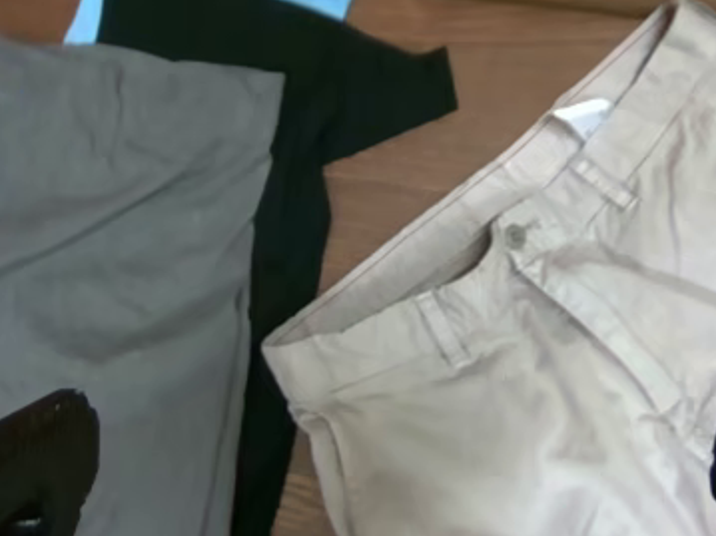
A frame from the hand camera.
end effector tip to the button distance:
38.6cm
